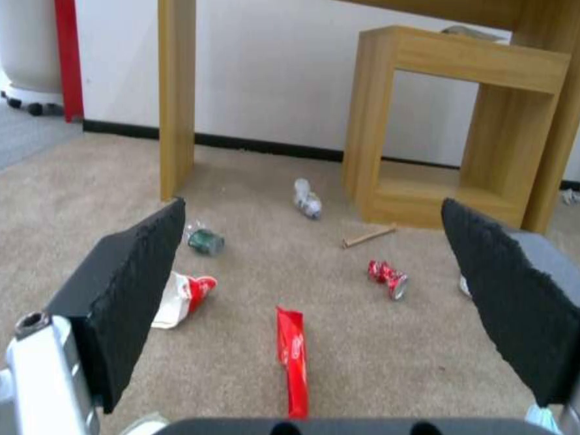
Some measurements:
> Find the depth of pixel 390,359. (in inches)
22.7
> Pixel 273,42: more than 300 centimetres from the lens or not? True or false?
false
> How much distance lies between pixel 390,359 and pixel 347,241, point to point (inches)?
14.4
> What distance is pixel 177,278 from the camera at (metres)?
0.575
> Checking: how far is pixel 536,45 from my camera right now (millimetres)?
1159
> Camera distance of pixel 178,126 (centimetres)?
106.2
